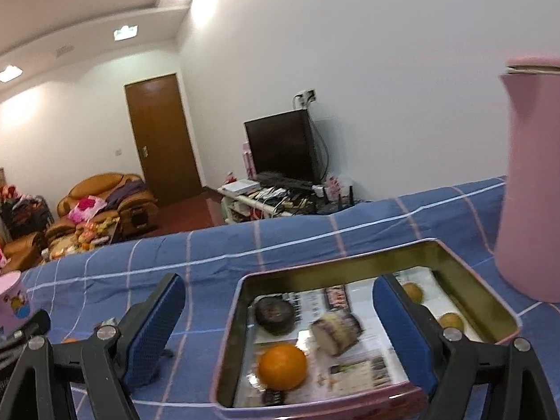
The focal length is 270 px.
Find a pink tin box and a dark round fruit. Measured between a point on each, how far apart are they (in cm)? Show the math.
Pink tin box: at (319, 419), depth ≈ 11.5 cm
Dark round fruit: at (273, 314), depth ≈ 22.6 cm
Difference in the image plane ≈ 3.4 cm
Depth difference = 22.6 - 11.5 = 11.1 cm
Distance = √(difference in the image plane² + depth difference²) = √(3.4² + 11.1²) = 11.6 cm
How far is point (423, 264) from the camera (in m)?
0.256
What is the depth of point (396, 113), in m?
1.122
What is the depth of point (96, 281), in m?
0.318
